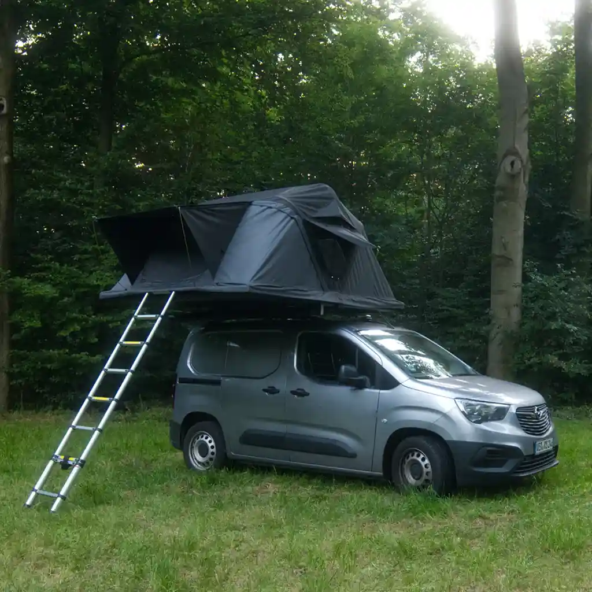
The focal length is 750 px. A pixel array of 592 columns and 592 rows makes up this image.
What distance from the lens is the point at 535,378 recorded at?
49.1 ft

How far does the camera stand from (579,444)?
34.4 ft

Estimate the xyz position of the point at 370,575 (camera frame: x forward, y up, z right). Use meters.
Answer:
(5.25, -1.96, 0.52)

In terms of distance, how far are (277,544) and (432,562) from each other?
1248 mm

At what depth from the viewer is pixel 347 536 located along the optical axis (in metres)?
6.12

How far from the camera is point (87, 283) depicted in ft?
50.6

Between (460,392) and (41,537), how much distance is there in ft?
13.5

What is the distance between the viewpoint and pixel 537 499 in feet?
23.9

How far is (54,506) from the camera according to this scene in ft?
23.2

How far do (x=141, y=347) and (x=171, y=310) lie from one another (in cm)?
196

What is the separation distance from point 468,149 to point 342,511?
12314mm

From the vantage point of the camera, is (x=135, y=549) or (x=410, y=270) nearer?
(x=135, y=549)

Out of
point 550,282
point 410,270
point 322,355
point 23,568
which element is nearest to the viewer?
point 23,568

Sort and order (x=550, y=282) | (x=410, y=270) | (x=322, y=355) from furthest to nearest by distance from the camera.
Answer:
(x=410, y=270)
(x=550, y=282)
(x=322, y=355)

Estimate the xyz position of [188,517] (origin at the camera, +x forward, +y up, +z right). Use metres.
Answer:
(6.87, -2.03, -0.99)

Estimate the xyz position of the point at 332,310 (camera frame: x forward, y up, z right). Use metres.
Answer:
(9.39, -0.18, 0.46)

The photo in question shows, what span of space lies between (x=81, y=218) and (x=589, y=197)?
11.2 metres

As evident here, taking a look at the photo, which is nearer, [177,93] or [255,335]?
[255,335]

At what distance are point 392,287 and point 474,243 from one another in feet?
7.26

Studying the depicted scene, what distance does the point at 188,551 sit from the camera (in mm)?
5734

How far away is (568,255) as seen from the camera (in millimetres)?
16125

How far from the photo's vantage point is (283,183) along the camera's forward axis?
17.7m

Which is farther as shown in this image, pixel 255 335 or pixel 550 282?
pixel 550 282
